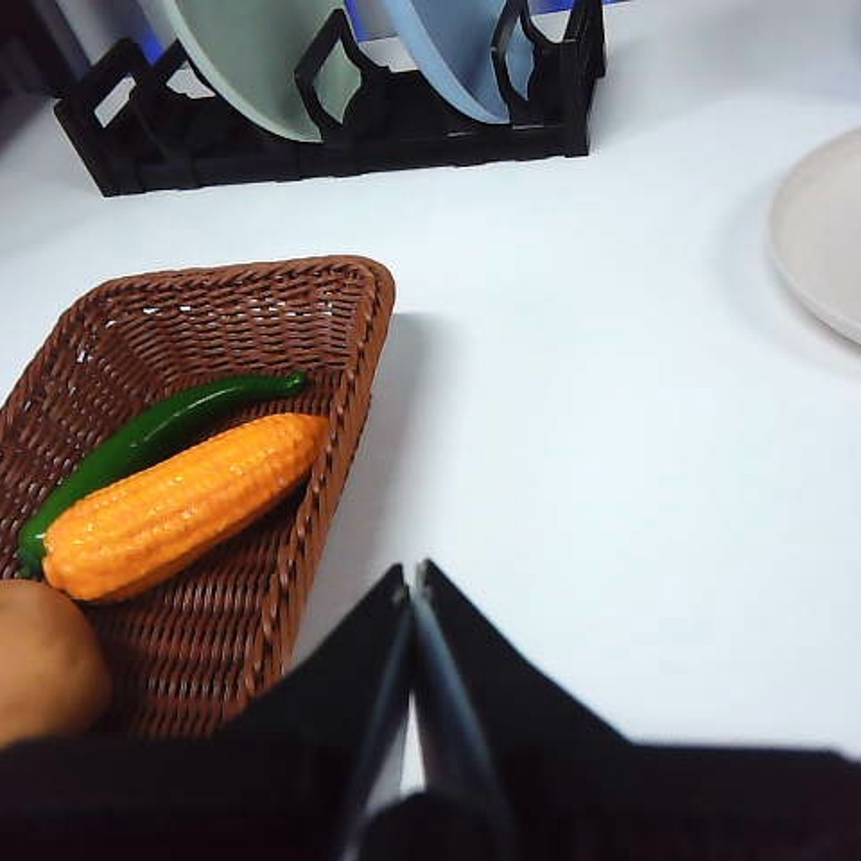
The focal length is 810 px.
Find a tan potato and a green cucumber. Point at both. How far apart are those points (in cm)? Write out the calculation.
Tan potato: at (11, 666), depth ≈ 30.5 cm
Green cucumber: at (151, 443), depth ≈ 41.1 cm
Difference in the image plane ≈ 8.3 cm
Depth difference = 41.1 - 30.5 = 10.6 cm
Straight-line distance = √(difference in the image plane² + depth difference²) = √(8.3² + 10.6²) = 13.5 cm
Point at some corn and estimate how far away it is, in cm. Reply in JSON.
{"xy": [182, 504], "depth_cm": 35.1}
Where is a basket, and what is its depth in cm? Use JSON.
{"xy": [284, 574], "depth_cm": 29.9}
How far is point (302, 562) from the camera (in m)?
0.304
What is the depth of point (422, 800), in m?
0.079
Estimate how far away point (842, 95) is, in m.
0.523
